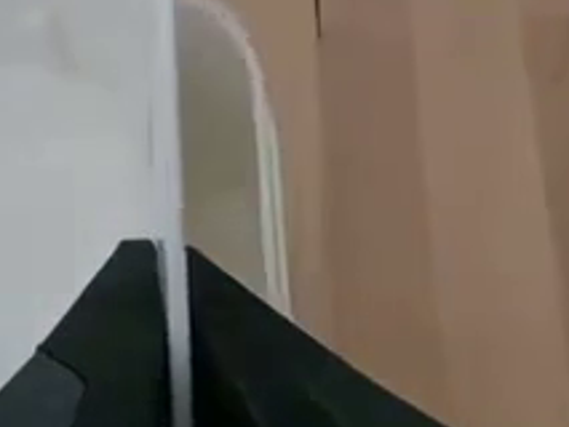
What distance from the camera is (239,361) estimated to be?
77 mm

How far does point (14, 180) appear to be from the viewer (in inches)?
6.99

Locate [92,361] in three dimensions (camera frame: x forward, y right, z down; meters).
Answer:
(0.073, -0.016, 0.013)

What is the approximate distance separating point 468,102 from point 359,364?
0.126 meters

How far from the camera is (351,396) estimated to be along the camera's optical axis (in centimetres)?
7.1

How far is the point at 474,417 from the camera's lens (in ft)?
1.251

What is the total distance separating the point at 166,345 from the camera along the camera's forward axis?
0.279 ft

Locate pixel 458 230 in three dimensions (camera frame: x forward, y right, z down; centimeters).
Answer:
(39.9, 7.1, 0.7)

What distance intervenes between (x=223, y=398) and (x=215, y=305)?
0.045ft

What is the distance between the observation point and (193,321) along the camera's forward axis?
86 mm

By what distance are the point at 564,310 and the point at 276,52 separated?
0.167m

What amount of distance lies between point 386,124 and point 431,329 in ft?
0.304

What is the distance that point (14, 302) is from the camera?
0.170 m

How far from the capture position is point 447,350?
388 millimetres

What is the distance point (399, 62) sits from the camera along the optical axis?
0.418 metres

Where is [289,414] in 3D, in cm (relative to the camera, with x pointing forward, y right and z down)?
(6.8, 0.0, 1.5)
